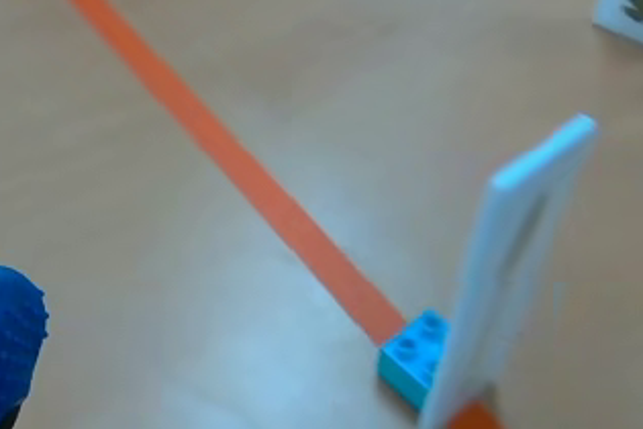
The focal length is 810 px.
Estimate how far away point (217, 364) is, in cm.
35.0
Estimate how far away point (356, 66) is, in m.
0.471
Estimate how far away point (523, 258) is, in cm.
27.4
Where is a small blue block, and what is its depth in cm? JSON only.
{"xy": [413, 356], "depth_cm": 33.1}
